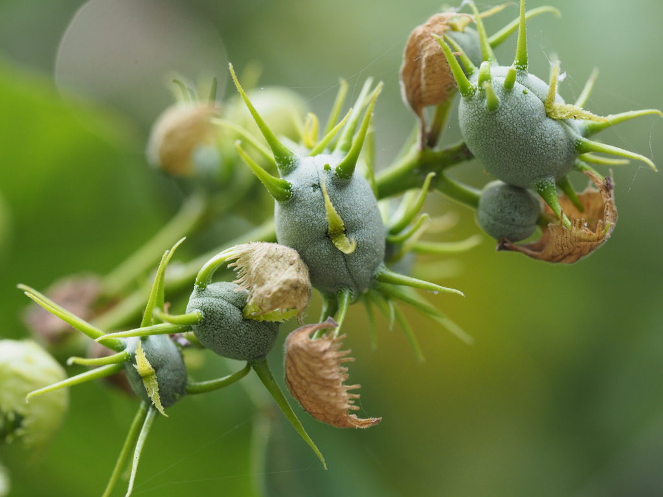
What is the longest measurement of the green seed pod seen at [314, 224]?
1.2 centimetres
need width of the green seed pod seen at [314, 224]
0.8 centimetres
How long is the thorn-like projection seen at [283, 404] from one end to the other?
1.1 centimetres
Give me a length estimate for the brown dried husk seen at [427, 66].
1.1 centimetres
